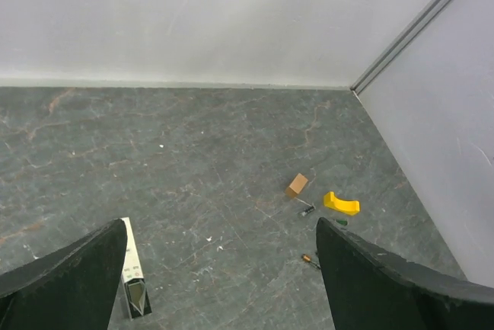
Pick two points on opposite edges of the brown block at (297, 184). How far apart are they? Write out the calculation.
True size ≈ 5.6 cm
Endpoints: (288, 196), (304, 176)
Apparent size = √((304 - 288)² + (196 - 176)²) = 26 px
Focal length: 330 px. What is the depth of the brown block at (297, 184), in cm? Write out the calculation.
Depth = focal length × true size / apparent size = 330 × 5.6 / 26 = 71.1 cm
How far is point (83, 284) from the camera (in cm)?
10.2
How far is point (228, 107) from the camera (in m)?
0.754
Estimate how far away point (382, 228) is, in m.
0.747
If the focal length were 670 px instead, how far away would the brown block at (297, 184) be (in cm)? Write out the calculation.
Depth = focal length × true size / apparent size = 670 × 5.6 / 26 = 144.3 cm
